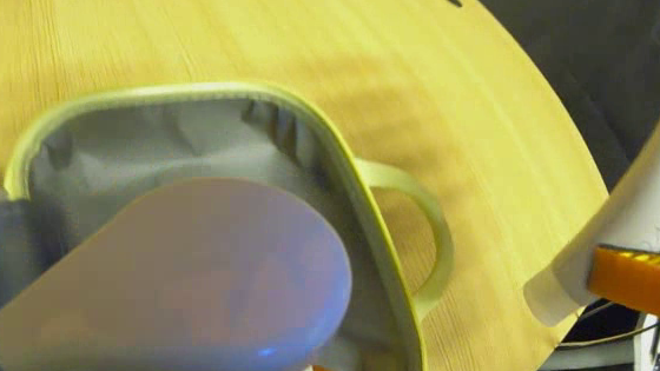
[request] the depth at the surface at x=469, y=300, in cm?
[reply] 35.4 centimetres
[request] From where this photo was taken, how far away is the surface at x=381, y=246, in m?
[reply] 0.252 metres
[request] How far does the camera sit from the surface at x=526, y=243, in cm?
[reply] 43.2 centimetres
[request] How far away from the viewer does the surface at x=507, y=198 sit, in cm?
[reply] 44.6 centimetres
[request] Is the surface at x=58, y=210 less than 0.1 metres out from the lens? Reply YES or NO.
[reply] NO
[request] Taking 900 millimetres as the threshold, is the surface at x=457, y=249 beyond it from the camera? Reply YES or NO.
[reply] NO
